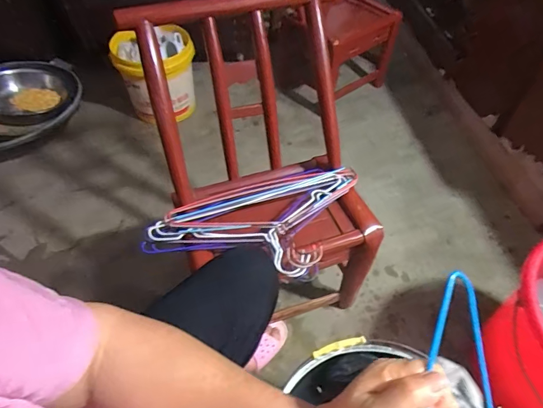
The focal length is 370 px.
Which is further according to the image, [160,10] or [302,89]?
[302,89]

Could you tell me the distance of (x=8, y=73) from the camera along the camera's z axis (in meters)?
1.235

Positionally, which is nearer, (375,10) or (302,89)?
(375,10)

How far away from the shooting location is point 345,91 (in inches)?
58.51

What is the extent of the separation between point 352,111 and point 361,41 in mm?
254

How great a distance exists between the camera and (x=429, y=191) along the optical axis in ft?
3.941

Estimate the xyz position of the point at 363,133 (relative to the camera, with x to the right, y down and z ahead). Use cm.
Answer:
(33.9, -26.3, 137.8)

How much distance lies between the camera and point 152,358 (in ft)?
1.017

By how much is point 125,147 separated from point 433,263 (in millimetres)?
1029

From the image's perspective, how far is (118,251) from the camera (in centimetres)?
98.6

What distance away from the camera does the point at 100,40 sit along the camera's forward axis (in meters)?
1.449

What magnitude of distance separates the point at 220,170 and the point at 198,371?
3.561 feet

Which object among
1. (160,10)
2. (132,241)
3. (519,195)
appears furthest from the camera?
(519,195)

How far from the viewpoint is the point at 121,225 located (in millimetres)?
1120

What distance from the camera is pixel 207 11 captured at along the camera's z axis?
0.624 metres

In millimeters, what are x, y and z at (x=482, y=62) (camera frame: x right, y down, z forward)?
(765, -512, 1336)

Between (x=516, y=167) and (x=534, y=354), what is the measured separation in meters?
0.678

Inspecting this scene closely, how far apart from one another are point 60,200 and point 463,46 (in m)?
1.471

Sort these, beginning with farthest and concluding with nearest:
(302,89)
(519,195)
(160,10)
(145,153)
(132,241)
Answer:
(302,89), (145,153), (519,195), (132,241), (160,10)

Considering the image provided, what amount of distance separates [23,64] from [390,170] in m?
1.298

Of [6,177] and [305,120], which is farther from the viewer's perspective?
[305,120]

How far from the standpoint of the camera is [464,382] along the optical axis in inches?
12.33

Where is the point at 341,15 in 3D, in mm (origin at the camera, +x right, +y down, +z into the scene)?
(264, -706, 1390)
